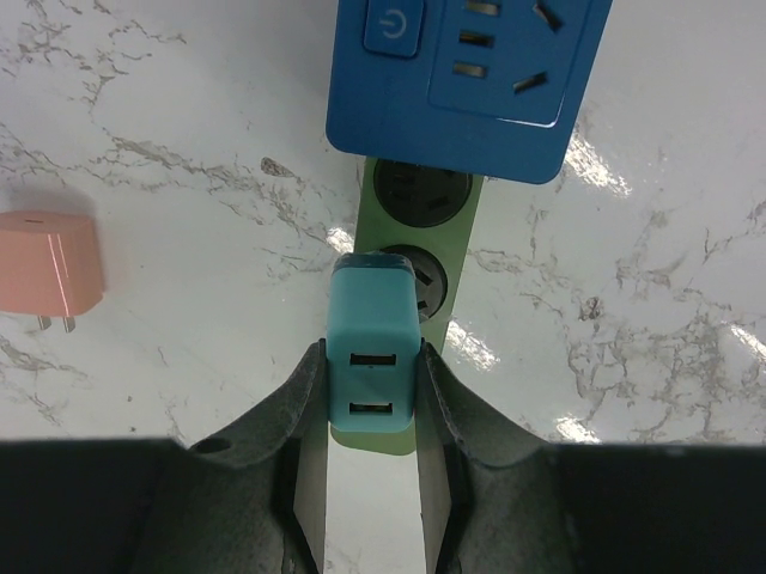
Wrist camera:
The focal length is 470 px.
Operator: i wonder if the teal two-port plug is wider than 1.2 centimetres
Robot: yes
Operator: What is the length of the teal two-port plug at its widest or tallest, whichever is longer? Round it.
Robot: 6 centimetres
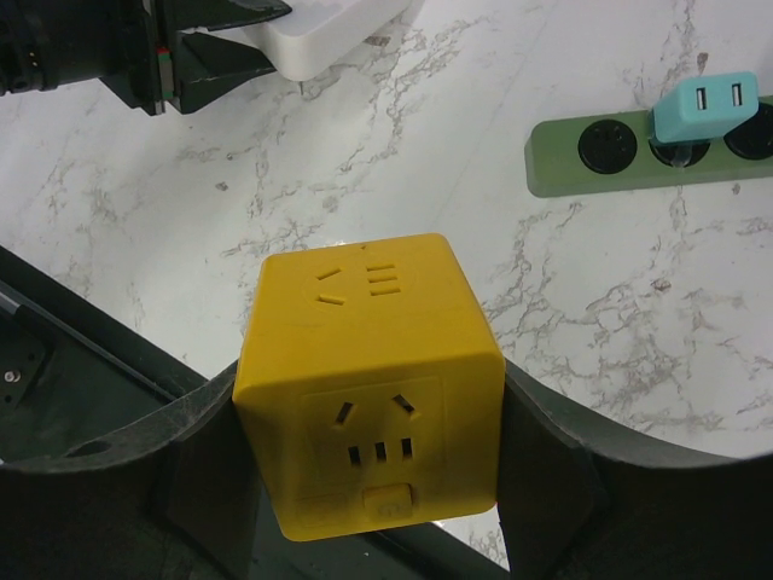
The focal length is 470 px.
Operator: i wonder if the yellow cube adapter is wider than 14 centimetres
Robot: no
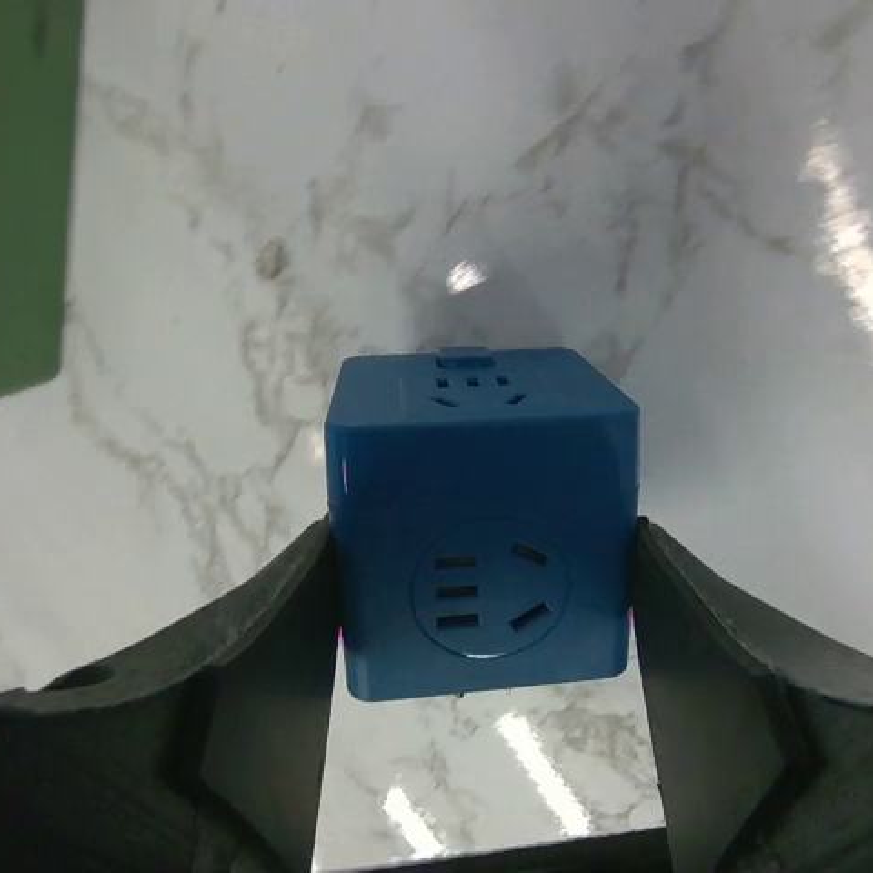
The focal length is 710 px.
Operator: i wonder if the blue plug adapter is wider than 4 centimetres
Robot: yes
